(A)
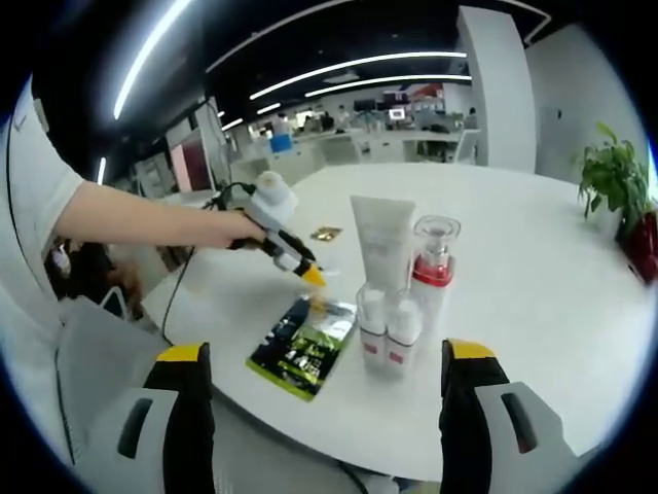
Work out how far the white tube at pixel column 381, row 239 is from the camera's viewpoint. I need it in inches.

7.5 in

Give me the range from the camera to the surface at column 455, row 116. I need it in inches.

137.5 in

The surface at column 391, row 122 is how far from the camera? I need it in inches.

170.0 in

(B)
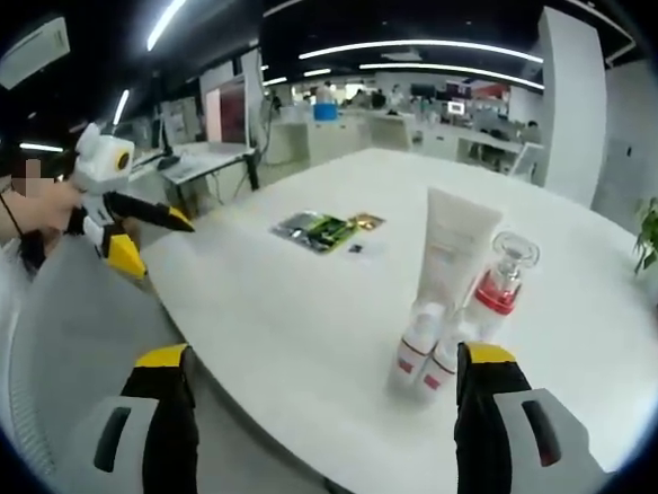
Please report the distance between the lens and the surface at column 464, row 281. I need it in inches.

6.6 in

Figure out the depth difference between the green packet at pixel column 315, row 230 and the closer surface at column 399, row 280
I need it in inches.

5.4 in

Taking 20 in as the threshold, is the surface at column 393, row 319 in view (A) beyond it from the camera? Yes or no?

no

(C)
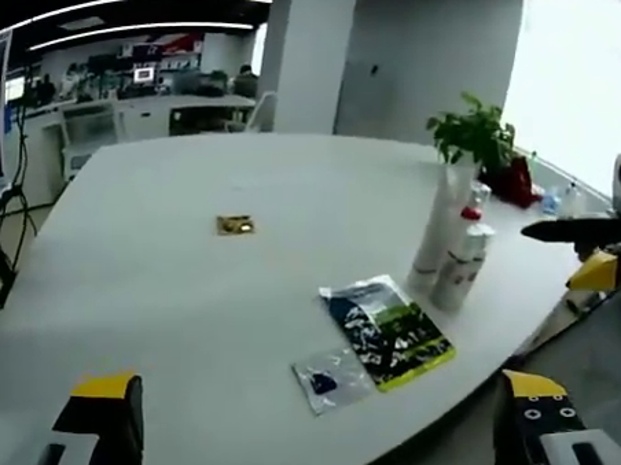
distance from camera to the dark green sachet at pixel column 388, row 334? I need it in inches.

12.6 in

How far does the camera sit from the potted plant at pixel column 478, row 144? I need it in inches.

35.4 in

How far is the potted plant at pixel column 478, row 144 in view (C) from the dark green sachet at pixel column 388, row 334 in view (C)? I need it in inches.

35.2 in

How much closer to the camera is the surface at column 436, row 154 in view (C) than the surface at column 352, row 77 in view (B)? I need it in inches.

106.7 in

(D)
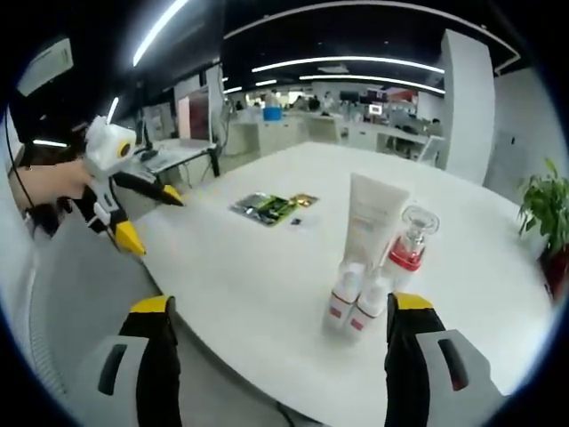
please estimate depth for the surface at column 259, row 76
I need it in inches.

163.1 in

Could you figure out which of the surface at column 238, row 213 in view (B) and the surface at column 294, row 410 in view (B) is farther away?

the surface at column 238, row 213 in view (B)

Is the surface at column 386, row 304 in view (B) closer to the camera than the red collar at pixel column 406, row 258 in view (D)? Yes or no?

no

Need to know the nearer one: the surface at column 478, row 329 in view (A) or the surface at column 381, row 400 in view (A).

the surface at column 381, row 400 in view (A)

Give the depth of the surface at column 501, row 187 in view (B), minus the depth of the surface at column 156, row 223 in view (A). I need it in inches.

18.3 in

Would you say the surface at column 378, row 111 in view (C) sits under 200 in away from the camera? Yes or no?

yes

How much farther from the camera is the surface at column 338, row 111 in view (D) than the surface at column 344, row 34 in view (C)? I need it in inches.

61.9 in

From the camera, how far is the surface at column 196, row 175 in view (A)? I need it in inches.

26.4 in

